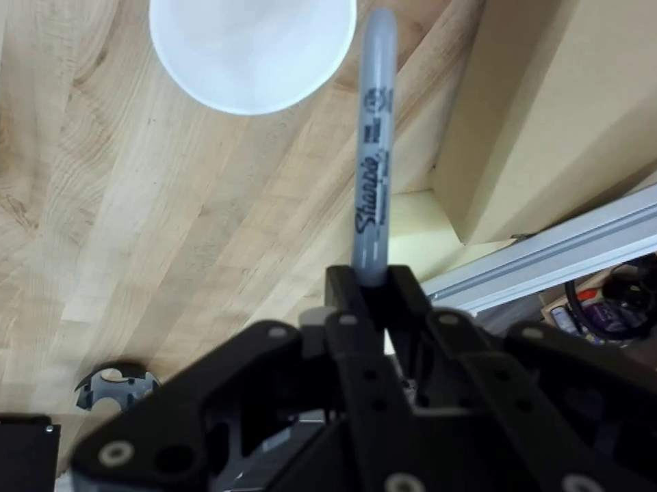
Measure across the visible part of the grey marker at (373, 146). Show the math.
True size: about 1.0 cm
Endpoints: (358, 146), (391, 148)
Apparent size = sqrt((391 - 358)^2 + (148 - 146)^2) = 33 px
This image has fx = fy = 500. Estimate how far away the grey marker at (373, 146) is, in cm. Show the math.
Depth = focal length * true size / apparent size = 500 * 1.0 / 33 = 15.2 cm
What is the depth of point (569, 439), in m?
0.078
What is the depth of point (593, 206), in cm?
40.6
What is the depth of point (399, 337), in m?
0.147
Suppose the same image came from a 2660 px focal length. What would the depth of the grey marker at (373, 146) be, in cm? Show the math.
Depth = focal length * true size / apparent size = 2660 * 1.0 / 33 = 80.6 cm
